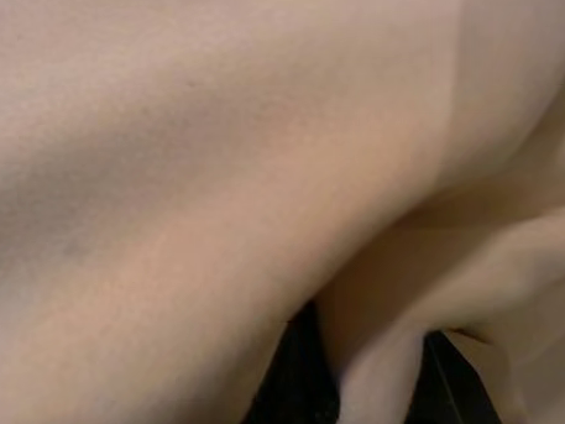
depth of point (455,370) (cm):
6.9
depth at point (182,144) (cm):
6.0
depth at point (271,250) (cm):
5.7
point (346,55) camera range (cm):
6.3
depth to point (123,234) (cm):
5.8
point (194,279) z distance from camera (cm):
5.6
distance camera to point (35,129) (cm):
5.9
